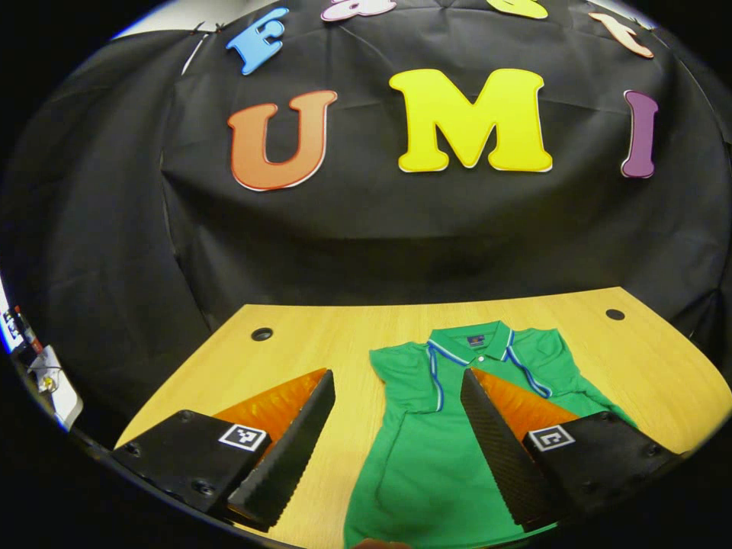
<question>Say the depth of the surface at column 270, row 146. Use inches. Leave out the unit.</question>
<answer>19.1</answer>
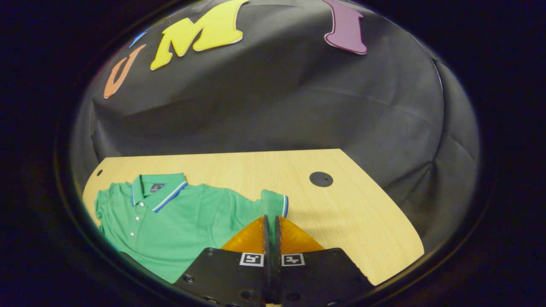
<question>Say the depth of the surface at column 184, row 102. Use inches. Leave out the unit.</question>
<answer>11.9</answer>
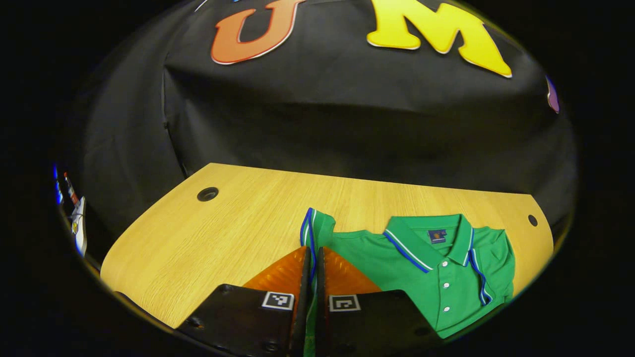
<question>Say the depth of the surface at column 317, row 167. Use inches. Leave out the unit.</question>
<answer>14.8</answer>
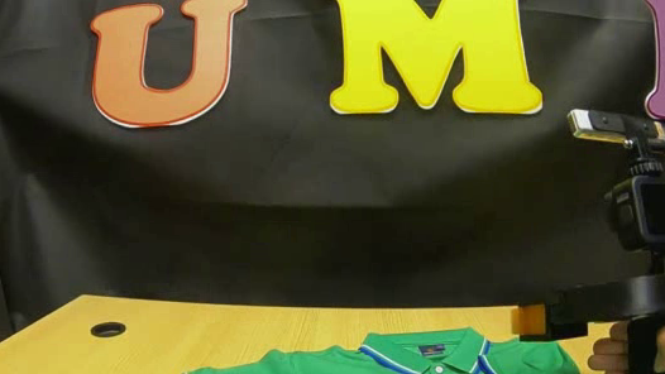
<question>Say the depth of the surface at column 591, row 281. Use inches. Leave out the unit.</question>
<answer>23.6</answer>
